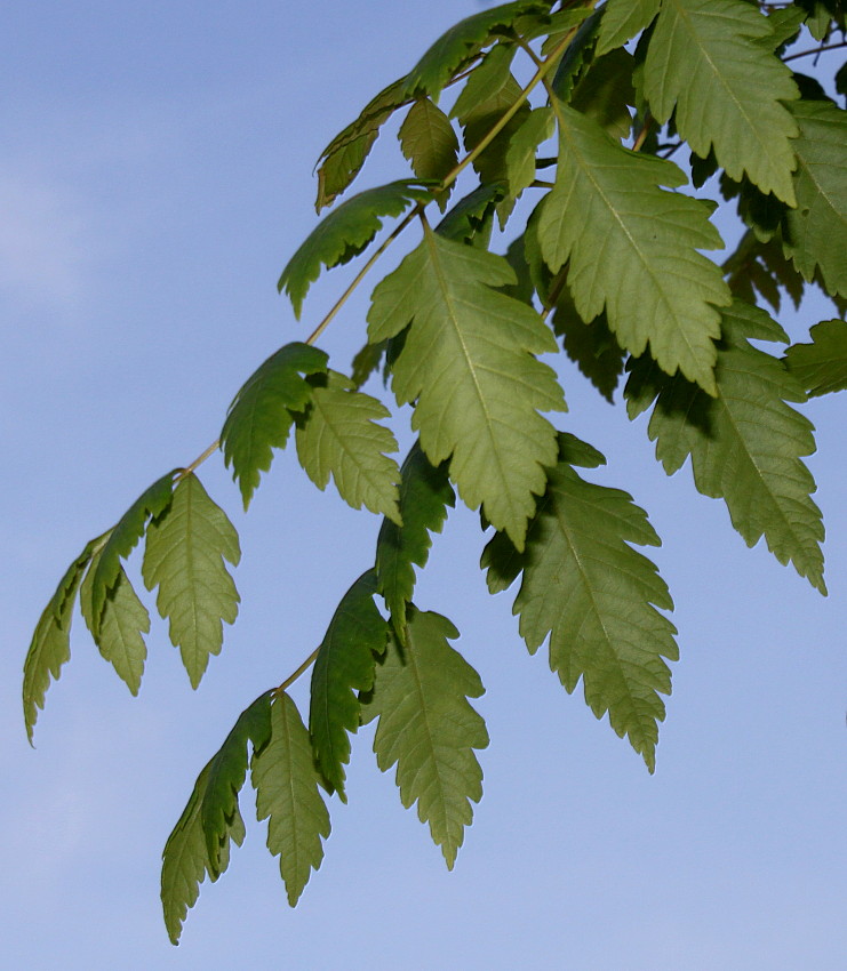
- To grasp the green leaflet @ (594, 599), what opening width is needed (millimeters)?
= 34
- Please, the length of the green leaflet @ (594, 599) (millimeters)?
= 80
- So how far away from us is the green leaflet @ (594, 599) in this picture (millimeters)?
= 415
